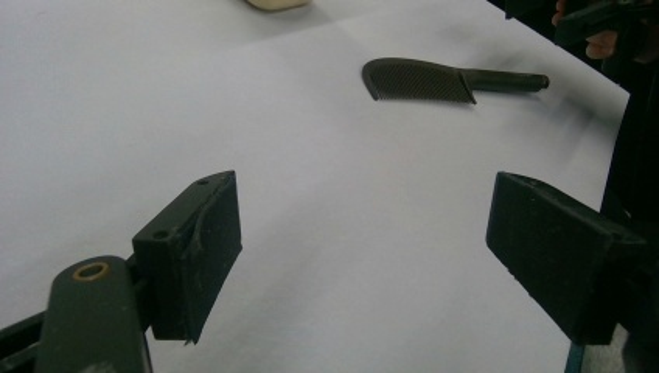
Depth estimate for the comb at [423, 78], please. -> 30.3 centimeters
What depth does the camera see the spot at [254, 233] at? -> 17.1 centimeters
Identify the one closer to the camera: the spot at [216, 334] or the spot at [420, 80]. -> The spot at [216, 334]
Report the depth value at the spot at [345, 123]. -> 24.4 centimeters
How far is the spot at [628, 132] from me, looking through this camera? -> 39.2 centimeters
